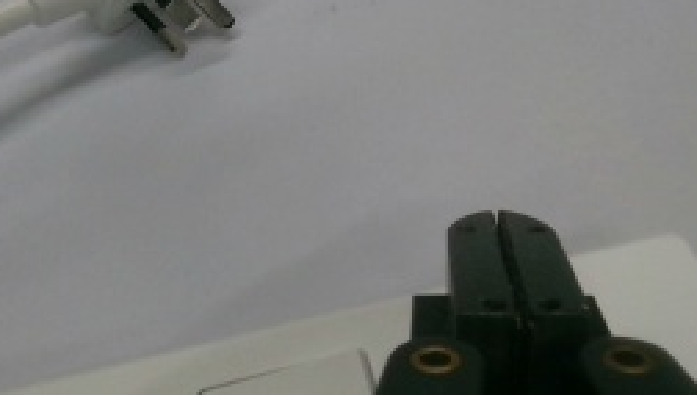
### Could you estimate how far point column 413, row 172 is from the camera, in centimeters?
16.7 cm

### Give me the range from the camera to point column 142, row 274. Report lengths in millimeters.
147 mm

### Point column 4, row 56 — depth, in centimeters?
18.8 cm

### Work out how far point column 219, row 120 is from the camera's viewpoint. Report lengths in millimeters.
176 mm

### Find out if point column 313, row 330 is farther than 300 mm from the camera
Nope

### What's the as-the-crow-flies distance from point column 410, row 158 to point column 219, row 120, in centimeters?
5.4 cm

